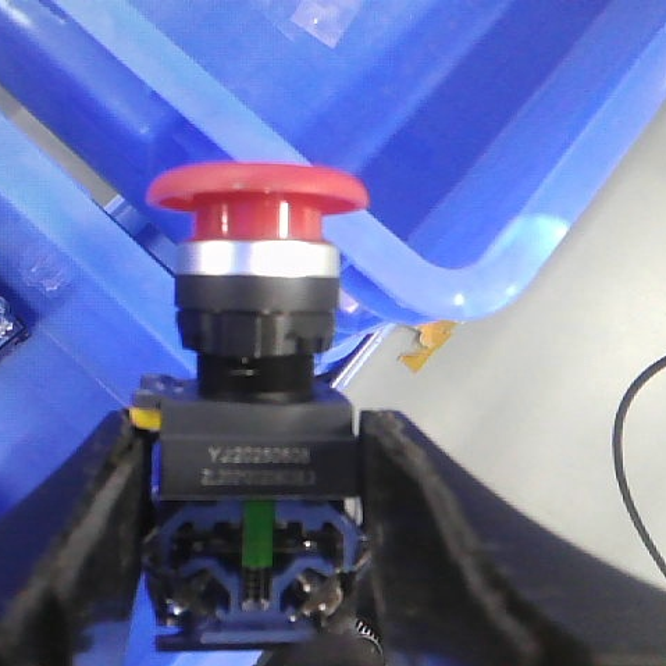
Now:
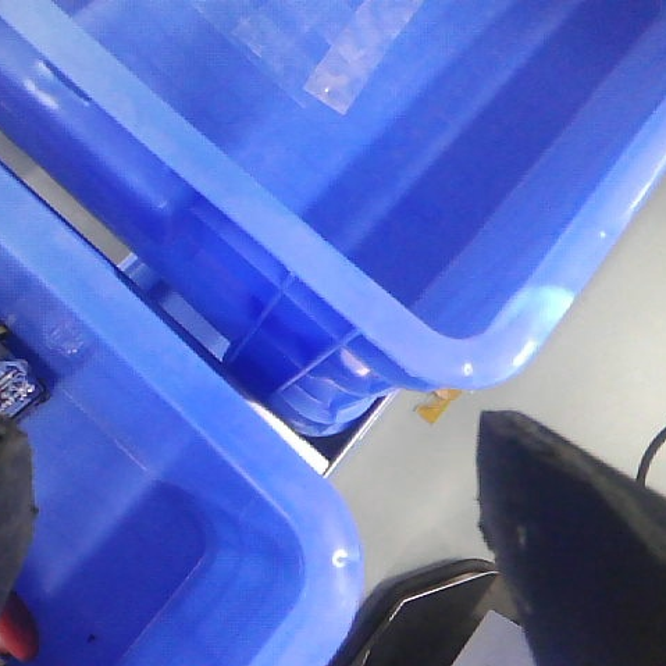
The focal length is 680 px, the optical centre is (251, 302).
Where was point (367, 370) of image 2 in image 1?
[357, 305]
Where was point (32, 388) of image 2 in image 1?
[11, 326]
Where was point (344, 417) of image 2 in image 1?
[331, 357]
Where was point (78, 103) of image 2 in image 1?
[55, 21]
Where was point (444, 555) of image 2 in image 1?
hidden
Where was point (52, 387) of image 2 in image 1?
[31, 326]
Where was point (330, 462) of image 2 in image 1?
hidden
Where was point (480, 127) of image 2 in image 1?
[473, 62]
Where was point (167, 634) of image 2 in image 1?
hidden
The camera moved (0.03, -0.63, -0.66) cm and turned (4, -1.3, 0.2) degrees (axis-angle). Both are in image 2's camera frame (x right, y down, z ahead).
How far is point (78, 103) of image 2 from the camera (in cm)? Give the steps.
Same point in image 1: (55, 21)
Lens distortion: small
Without the rotation = (55, 21) rotated by (-4, 1.3, -0.2) degrees = (76, 77)
Disparity in y = 77 - 103 = -26 px
Pixels from centre = 77 - 302 = -225 px
Depth = (focal length * move down - pixels from centre * move ahead) / disparity = (680 * (-0.63) - (-225) * (-0.66)) / (-26) = (-428.4 - 148.5) / (-26) = -576.9 / (-26) = 22.2 cm
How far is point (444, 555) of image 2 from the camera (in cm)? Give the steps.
Same point in image 1: hidden, so can't triangulate
Depth by eye ~ 105.2 cm
